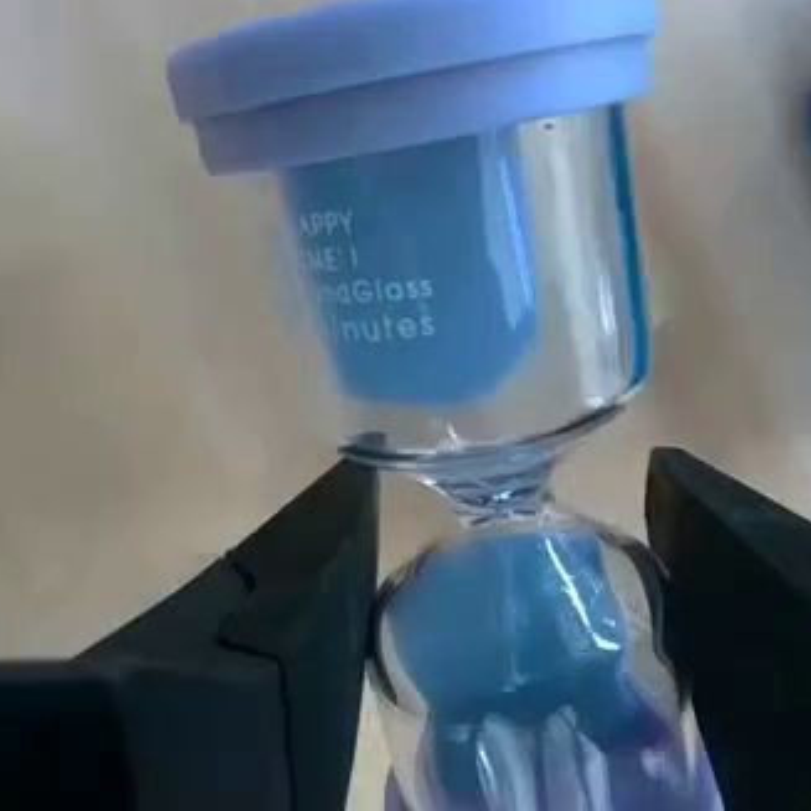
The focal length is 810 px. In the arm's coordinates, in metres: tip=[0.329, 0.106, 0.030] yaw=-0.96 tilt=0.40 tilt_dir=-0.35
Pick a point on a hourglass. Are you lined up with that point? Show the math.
Hourglass: pixel (420, 100)
Spot straight below the gripper: (529, 495)
Error right in the picture ≈ -0.026 m
Error up in the picture ≈ 0.045 m
Picture right, in the arm's axes = (cos(yaw), sin(yaw)) = (cos(-0.96), sin(-0.96)) = (0.574, -0.819)
Picture up, in the arm's axes = (-sin(yaw), cos(yaw)) = (0.819, 0.574)
Move = error right × picture right + error up × picture up = -0.026 × (0.574, -0.819) + 0.045 × (0.819, 0.574) = (0.022, 0.047) m
New position = tip + move = (0.329, 0.106) + (0.022, 0.047) = (0.351, 0.153) m
Distance to move = √(0.022² + 0.047²) = 0.052 m
Lined up (within 0.02 m)? 0.052 ≥ 0.02, so no
